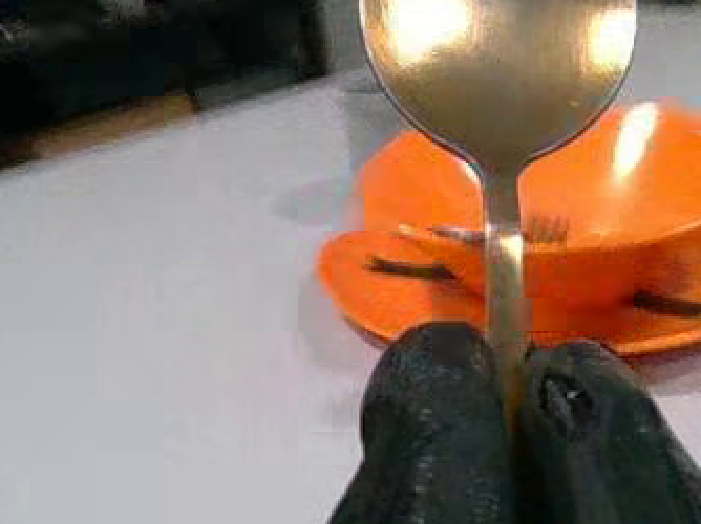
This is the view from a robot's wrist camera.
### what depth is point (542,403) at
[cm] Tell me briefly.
About 7.9cm from the camera.

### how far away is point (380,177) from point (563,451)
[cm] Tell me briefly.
It comes to 33.4cm.

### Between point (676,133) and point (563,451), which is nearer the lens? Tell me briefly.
Point (563,451) is closer to the camera.

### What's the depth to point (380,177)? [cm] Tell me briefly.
I'd estimate 40.0cm.

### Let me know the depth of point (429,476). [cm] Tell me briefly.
Point (429,476) sits about 6.6cm away.

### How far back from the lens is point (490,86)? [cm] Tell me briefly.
I'd estimate 11.8cm.

